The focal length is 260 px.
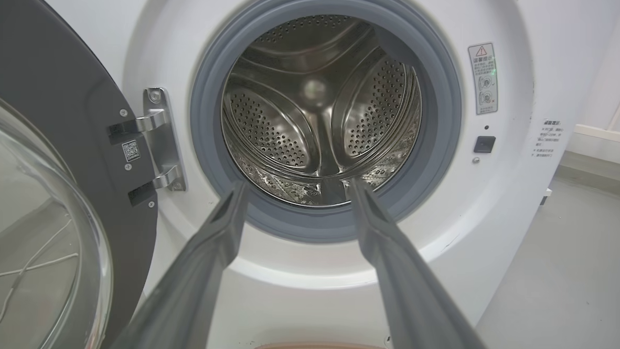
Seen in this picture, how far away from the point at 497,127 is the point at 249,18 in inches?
12.69

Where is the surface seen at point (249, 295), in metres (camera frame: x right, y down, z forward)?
(-0.103, 0.208, 0.444)

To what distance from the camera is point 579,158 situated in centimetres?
140.3

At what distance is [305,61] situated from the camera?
2.054 feet

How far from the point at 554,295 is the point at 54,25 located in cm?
109.5

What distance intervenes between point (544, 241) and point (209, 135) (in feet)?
3.671

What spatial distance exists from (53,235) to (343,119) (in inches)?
24.37

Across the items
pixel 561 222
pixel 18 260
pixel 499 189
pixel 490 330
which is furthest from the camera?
pixel 561 222

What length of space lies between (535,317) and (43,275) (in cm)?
94.1

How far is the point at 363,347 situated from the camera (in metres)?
0.428

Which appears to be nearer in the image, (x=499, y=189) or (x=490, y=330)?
(x=499, y=189)

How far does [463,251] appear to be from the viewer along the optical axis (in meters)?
0.394

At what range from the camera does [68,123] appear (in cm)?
21.4

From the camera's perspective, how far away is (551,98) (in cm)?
28.8

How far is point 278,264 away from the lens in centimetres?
43.6

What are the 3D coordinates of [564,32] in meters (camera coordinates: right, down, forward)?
(0.262, -0.146, 0.257)

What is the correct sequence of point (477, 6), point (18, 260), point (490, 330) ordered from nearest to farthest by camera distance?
point (18, 260) < point (477, 6) < point (490, 330)

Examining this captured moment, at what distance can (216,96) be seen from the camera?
311mm

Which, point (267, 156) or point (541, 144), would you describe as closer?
point (541, 144)

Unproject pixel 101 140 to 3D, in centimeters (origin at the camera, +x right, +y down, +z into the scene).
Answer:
(-20.3, -3.3, 24.4)

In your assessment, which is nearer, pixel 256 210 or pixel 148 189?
pixel 148 189

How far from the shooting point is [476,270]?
16.34 inches

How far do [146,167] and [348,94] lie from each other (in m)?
0.520
